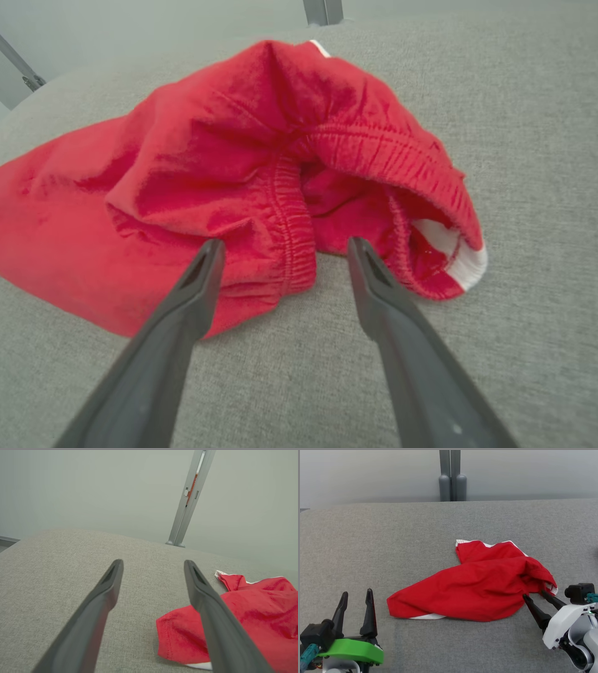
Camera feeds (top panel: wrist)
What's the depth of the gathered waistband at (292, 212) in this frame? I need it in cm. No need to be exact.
13 cm

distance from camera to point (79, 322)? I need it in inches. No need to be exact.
7 in

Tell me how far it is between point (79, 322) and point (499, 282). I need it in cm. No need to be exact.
22 cm

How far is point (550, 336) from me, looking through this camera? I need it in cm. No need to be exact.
12 cm

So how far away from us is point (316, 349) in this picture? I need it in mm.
137 mm

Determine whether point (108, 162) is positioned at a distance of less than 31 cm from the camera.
yes

